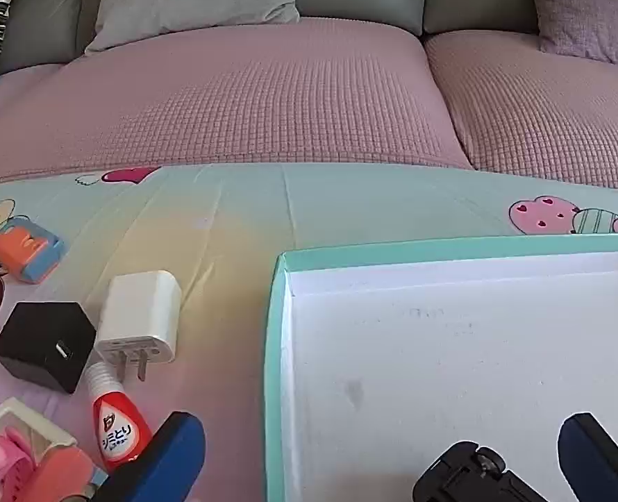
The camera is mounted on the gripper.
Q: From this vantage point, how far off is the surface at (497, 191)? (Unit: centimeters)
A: 29.1 cm
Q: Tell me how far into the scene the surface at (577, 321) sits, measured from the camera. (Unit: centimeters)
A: 19.7 cm
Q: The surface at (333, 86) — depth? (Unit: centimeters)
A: 45.3 cm
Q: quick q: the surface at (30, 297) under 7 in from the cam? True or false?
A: false
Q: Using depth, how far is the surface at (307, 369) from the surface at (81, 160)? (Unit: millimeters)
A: 340 mm
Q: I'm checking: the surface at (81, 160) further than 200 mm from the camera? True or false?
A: true
